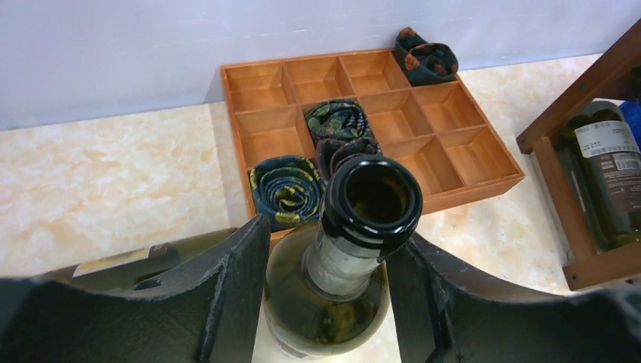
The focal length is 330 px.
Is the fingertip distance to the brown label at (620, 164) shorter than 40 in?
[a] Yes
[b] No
a

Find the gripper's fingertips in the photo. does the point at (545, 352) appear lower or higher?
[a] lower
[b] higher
a

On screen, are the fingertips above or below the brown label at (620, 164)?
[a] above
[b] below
b

